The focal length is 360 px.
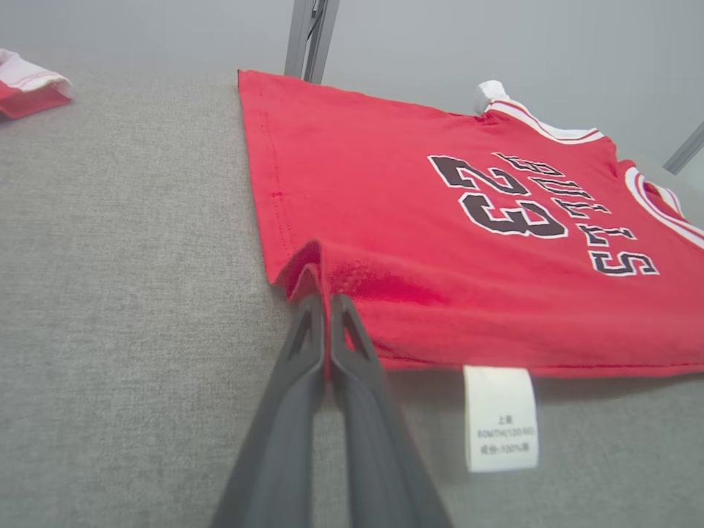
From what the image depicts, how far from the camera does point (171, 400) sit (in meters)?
0.12

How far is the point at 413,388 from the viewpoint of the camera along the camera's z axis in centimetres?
15.1

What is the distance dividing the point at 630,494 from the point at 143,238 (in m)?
0.24

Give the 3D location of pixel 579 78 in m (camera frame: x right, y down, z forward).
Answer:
(0.465, -0.379, 0.757)

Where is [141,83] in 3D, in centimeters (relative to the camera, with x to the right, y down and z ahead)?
(-16.0, -13.8, 26.8)

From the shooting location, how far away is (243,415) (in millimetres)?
121

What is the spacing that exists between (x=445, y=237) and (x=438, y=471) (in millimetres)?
126

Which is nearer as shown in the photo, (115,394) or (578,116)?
(115,394)

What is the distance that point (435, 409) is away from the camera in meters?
0.15

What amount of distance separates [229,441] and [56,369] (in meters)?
0.06

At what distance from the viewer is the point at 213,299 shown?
146mm

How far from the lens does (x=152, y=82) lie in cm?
27.5

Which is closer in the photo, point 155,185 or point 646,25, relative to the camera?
point 155,185

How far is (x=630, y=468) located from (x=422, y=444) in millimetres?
102

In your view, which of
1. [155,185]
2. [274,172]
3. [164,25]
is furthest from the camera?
[164,25]

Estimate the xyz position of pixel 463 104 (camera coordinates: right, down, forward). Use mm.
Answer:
(223, -321, 745)

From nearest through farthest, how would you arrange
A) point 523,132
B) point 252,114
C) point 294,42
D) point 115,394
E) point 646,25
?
point 115,394
point 252,114
point 523,132
point 294,42
point 646,25

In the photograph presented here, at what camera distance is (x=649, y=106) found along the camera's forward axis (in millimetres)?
830

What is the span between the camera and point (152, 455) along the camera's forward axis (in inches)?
4.17

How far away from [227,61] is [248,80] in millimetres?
362

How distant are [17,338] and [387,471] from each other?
133mm

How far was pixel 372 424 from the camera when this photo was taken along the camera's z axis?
0.219 feet

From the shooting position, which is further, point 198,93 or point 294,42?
point 294,42
